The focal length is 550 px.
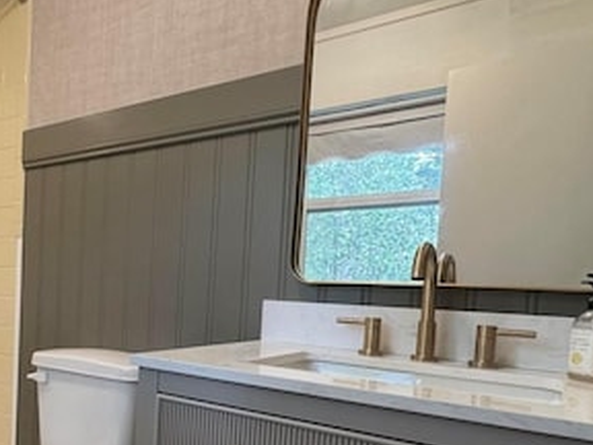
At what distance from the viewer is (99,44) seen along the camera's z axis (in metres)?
1.72

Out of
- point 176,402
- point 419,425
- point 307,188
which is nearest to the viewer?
point 419,425

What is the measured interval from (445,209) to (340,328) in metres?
0.33

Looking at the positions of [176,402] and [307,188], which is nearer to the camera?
[176,402]

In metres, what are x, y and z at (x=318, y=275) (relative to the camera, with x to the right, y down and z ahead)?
(0.04, 0.13, 1.35)

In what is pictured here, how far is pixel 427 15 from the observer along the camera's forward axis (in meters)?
1.37

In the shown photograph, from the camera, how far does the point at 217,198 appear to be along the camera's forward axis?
149 centimetres

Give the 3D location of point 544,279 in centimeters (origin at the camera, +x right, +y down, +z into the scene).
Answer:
(45, 12, 119)

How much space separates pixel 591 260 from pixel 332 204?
0.50m

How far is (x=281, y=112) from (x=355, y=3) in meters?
0.28

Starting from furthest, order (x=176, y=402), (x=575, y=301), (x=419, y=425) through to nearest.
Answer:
(x=575, y=301) > (x=176, y=402) > (x=419, y=425)

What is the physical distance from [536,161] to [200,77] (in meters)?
0.83

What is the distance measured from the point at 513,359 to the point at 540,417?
52cm

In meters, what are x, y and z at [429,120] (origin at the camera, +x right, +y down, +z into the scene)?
(0.26, -0.20, 1.32)

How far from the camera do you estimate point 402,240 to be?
1.31 meters

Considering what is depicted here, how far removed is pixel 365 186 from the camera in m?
1.35

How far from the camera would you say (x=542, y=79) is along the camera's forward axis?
1258 mm

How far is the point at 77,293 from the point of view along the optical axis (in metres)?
1.65

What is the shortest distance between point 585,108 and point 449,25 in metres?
0.32

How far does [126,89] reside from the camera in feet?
5.44

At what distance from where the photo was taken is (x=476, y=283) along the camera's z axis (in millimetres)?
1227

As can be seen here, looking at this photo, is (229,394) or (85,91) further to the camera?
(85,91)

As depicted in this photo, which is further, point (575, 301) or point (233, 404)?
point (575, 301)
